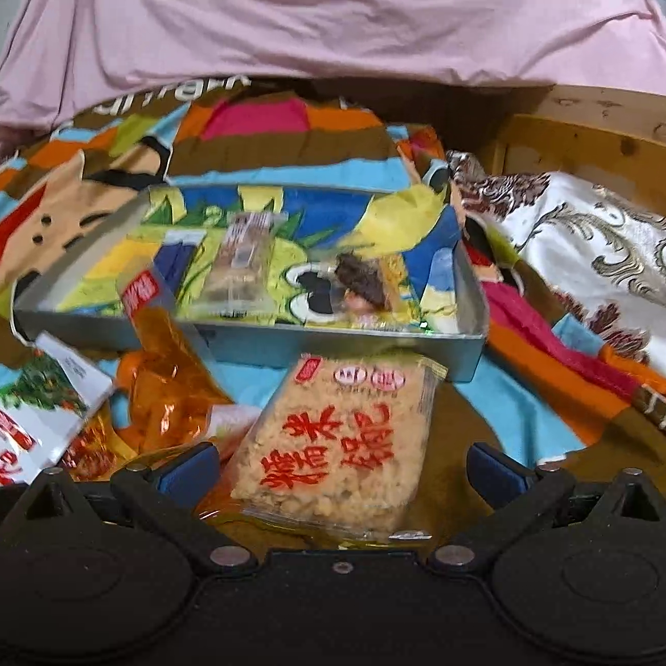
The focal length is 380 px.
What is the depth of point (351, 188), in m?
0.390
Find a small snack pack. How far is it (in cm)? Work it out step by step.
Pixel: (331, 456)
Opposite edges: (259, 417), (424, 457)
Size in the image = sqrt((424 - 259)^2 + (457 - 417)^2) = 170 px
Actual size ≈ 6.8 cm
Distance from the camera = focal length * actual size / size in the image = 380 * 6.8 / 170 = 15.2 cm
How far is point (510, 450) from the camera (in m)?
0.167
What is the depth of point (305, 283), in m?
0.303
